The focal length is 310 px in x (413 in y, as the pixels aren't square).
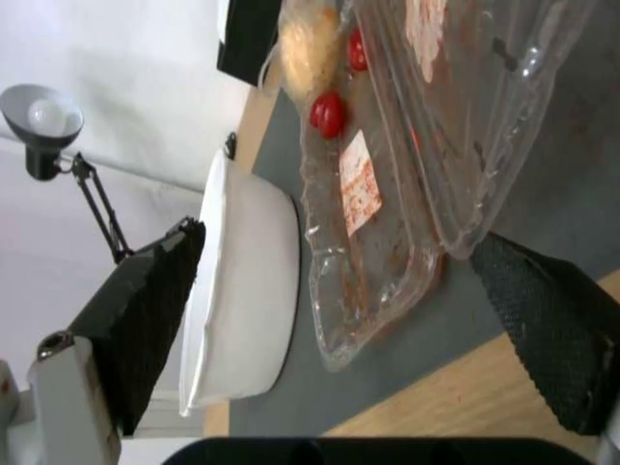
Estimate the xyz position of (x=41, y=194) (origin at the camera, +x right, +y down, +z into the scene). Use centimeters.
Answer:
(-79.9, -8.5, 92.3)

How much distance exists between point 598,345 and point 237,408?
0.44m

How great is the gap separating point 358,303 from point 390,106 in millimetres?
97

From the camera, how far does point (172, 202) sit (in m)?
1.07

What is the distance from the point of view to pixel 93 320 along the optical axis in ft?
0.25

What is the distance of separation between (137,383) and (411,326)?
14.7 cm

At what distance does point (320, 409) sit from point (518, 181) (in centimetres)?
19.7

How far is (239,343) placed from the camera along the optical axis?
29.3cm

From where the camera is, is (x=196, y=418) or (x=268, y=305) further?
(x=196, y=418)

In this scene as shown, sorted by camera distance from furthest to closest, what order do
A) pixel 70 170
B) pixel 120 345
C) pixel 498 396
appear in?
pixel 70 170, pixel 498 396, pixel 120 345

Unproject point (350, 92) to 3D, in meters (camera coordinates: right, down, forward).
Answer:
(0.034, -0.094, 0.281)

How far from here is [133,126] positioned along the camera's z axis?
912 mm

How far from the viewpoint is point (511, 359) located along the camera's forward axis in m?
0.13

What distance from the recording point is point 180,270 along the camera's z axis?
0.11 m

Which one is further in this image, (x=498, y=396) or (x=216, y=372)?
(x=216, y=372)

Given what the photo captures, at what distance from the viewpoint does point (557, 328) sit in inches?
3.11

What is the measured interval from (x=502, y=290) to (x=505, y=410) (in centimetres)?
5.6

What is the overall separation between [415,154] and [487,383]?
9.5 centimetres

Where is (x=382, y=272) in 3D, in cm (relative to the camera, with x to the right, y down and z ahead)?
(4.5, 1.9, 20.1)

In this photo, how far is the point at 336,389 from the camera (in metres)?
0.24

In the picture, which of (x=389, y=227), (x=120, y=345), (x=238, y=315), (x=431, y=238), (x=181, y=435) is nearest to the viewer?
(x=120, y=345)

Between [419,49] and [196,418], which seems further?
[196,418]

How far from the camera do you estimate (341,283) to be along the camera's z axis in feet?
0.71
